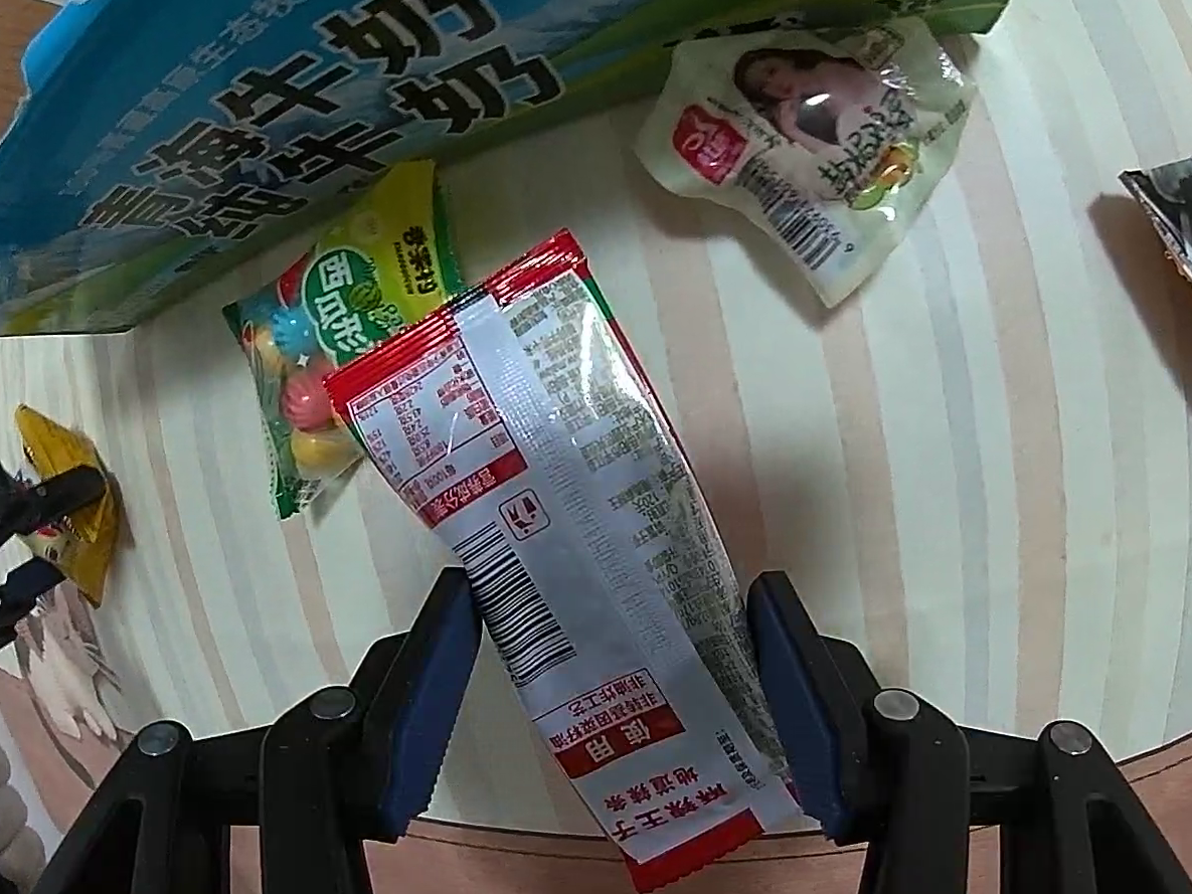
How broad is the long red-and-silver snack packet @ (556, 534)? [mm] Roughly is fine.
=> 45
The yellow bag @ (96, 537) and the green candy bag @ (344, 314): which one is nearer to the camera?
=> green candy bag
I'd like to know which is nearer the camera: the white snack pouch @ (807, 142) or the blue-and-green milk carton box @ (376, 11).
=> blue-and-green milk carton box
